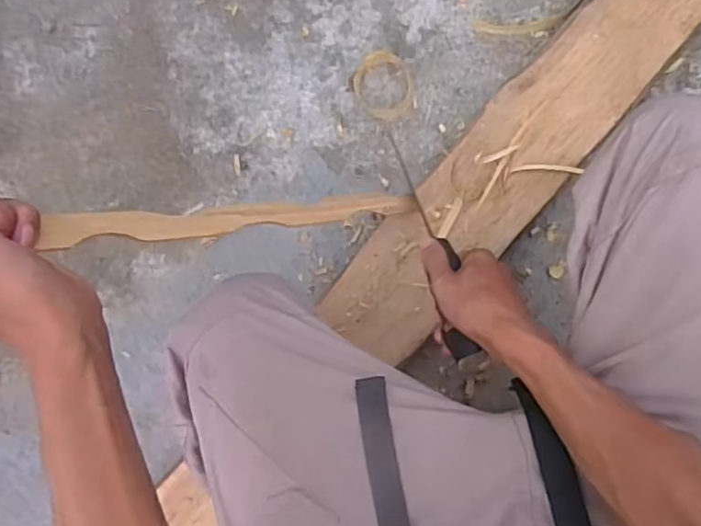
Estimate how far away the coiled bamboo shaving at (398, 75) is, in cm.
73.9
